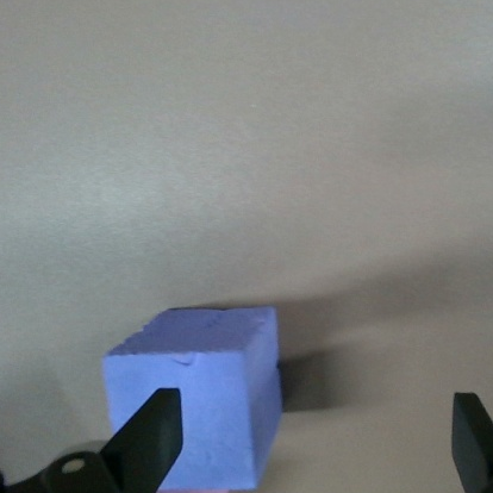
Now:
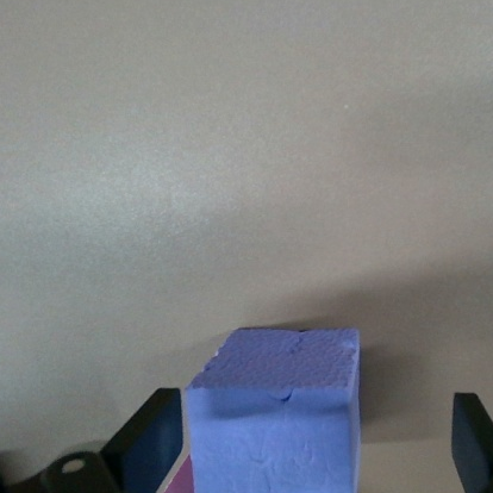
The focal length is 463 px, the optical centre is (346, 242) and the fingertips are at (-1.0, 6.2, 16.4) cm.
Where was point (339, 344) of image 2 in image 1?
[252, 319]
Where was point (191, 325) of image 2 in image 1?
[128, 309]
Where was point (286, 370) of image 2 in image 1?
[196, 340]
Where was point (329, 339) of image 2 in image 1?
[244, 316]
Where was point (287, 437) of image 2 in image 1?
[193, 397]
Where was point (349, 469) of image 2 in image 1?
[250, 424]
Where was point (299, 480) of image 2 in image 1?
[206, 435]
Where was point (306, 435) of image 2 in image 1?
[209, 395]
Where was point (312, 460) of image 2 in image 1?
[216, 417]
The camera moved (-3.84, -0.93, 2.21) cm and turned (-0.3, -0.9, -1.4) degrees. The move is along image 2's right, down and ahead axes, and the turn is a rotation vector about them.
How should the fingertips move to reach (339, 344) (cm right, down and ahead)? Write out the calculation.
Match in image 1: (252, 319)
Lens distortion: small
With the camera's turn undone = (252, 319) rotated by (0.3, 0.9, 1.4) degrees = (258, 314)
Shift in x = 258 - 339 = -81 px
Pixels from centre = 258 - 346 = -88 px
Depth = (focal length * move right - pixels from centre * move ahead) / shift = (463 * (-3.84) - (-88) * 2.21) / (-81) = (-1777.92 - (-194.48)) / (-81) = -1583.44 / (-81) = 19.5 cm
Right of the camera = (x - centre x) * depth / focal length = (339 - 346) * 19.5 / 463 = -0.3 cm
Down from the camera = (y - centre y) * depth / focal length = (344 - 242) * 19.5 / 463 = 4.3 cm
Offset = (right, down, depth) - fingertips = (-0.3, 4.3, 19.5) - (-1.0, 6.2, 16.4) = (0.7, -1.9, 3.1) cm
Would closing now pinch that exact spot? no
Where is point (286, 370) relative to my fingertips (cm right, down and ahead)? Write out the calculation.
Match in image 1: (196, 340)
Lens distortion: small
With the camera's turn undone = (196, 340) rotated by (0.3, 0.9, 1.4) degrees = (202, 333)
Shift in x = 202 - 286 = -84 px
Pixels from centre = 202 - 346 = -144 px
Depth = (focal length * move right - pixels from centre * move ahead) / shift = (463 * (-3.84) - (-144) * 2.21) / (-84) = (-1777.92 - (-318.24)) / (-84) = -1459.68 / (-84) = 17.4 cm
Right of the camera = (x - centre x) * depth / focal length = (286 - 346) * 17.4 / 463 = -2.3 cm
Down from the camera = (y - centre y) * depth / focal length = (370 - 242) * 17.4 / 463 = 4.8 cm
Offset = (right, down, depth) - fingertips = (-2.3, 4.8, 17.4) - (-1.0, 6.2, 16.4) = (-1.3, -1.4, 1.0) cm
Would closing now pinch that exact spot? maybe
